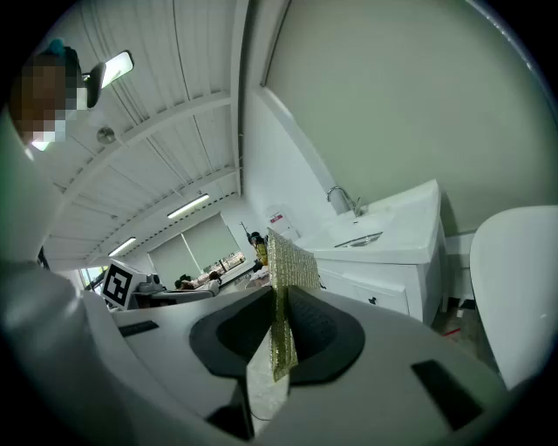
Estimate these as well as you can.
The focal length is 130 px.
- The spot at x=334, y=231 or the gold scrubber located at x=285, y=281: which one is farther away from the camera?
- the spot at x=334, y=231
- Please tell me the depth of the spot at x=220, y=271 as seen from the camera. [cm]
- ~419.5 cm
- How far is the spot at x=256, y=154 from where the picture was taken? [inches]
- ~79.1 in
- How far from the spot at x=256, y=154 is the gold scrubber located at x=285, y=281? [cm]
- ~225.8 cm
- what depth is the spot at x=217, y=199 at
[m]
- ~4.355 m
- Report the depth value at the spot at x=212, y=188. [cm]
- ~352.0 cm
